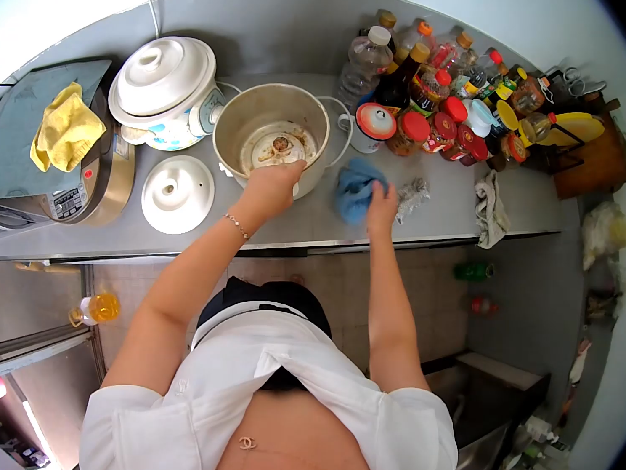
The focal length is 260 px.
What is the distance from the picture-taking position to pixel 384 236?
45.3 centimetres

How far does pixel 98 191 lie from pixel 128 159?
0.366 ft

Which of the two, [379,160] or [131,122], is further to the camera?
[379,160]

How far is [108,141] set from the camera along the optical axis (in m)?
0.353

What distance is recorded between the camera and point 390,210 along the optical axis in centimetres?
45.4

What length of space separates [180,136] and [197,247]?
300mm

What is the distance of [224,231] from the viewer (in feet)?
1.075

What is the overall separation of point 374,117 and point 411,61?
15.7 cm

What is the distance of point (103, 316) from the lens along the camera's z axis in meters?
1.066

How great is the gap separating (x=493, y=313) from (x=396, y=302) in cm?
137.9

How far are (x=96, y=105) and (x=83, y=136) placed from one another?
0.274ft

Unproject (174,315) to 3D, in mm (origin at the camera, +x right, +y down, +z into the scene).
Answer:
(-177, 104, 289)

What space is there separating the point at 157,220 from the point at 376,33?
0.598 metres

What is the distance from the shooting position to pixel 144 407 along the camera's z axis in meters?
0.143

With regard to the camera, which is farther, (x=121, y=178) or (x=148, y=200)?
(x=148, y=200)

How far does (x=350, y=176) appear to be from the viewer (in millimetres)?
495

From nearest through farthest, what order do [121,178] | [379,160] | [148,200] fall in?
[121,178] < [148,200] < [379,160]

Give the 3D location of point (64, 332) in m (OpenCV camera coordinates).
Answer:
(-1.341, 0.539, 0.848)

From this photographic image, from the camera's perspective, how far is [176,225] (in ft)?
1.674

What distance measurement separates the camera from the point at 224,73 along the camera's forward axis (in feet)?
1.843

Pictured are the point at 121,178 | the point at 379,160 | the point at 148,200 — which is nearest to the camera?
the point at 121,178

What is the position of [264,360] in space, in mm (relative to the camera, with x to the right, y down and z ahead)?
(-45, 122, 229)

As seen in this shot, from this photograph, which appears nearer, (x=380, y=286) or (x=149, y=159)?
(x=380, y=286)
